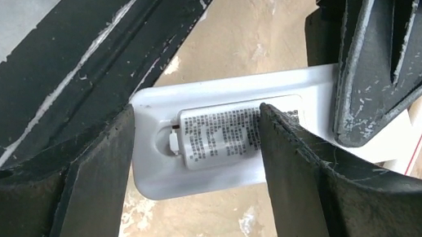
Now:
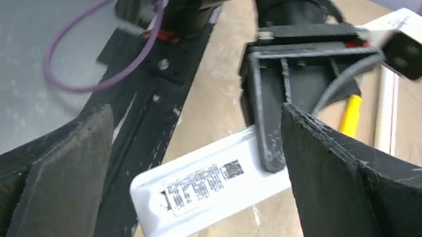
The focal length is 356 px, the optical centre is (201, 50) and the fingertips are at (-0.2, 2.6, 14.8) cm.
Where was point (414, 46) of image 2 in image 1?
out of view
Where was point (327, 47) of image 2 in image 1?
out of view
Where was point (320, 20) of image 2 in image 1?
out of view
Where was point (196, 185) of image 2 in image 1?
[228, 131]
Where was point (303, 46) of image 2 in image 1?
out of view
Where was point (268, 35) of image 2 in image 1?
out of view
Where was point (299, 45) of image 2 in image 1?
out of view
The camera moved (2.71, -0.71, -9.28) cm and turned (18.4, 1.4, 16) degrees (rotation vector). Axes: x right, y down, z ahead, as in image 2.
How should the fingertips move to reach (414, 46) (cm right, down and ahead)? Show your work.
Match in image 1: out of view, so can't triangulate
Estimated depth ≈ 27.1 cm
Right of the camera ≈ 16.4 cm
Down from the camera ≈ -0.3 cm
From the fingertips = (right, down, depth) - fingertips = (16.4, -0.3, 27.1) - (-0.2, 2.6, 14.8) = (16.6, -2.9, 12.3) cm
Would the fingertips close on that exact spot? no
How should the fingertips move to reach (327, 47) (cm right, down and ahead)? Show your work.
Match in image 1: out of view, so can't triangulate
Estimated depth ≈ 26.6 cm
Right of the camera = (x - centre x) * depth / focal length = (327 - 201) * 26.6 / 356 = 9.4 cm
Down from the camera = (y - centre y) * depth / focal length = (47 - 50) * 26.6 / 356 = -0.2 cm
From the fingertips = (right, down, depth) - fingertips = (9.4, -0.2, 26.6) - (-0.2, 2.6, 14.8) = (9.6, -2.8, 11.8) cm
Would the fingertips close on that exact spot? no
